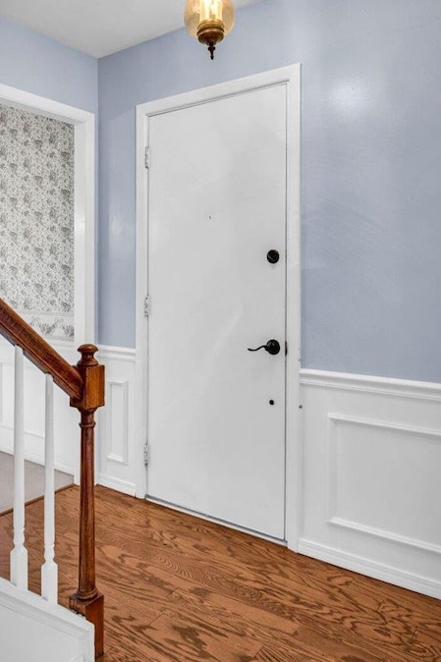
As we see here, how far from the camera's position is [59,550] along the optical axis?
260 cm

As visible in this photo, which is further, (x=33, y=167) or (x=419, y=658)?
(x=33, y=167)

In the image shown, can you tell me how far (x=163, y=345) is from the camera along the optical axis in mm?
3061

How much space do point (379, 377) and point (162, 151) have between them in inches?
65.0

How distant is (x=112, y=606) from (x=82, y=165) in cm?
235

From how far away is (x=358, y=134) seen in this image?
237 cm

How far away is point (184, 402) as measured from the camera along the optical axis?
299cm

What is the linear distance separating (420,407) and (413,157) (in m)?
1.02

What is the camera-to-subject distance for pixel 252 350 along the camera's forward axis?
8.90 feet

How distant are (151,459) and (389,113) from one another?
7.07 ft

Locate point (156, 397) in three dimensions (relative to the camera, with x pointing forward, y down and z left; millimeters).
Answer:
(3115, 368, 360)

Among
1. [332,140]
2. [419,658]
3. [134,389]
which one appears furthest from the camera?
[134,389]

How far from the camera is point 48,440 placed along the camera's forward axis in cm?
169

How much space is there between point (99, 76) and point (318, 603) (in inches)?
119

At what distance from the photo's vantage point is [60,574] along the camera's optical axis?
7.89 feet

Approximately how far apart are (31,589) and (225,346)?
136cm

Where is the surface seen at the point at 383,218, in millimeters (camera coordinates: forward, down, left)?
(2337, -479, -689)

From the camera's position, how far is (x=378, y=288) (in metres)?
2.37

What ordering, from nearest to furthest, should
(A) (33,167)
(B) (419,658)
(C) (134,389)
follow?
(B) (419,658), (C) (134,389), (A) (33,167)

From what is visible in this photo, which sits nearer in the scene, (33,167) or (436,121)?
(436,121)

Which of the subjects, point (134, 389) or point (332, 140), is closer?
point (332, 140)

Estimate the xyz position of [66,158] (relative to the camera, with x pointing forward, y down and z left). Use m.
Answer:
(3.66, -1.18, 1.05)

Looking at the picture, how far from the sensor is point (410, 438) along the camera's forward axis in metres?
2.34
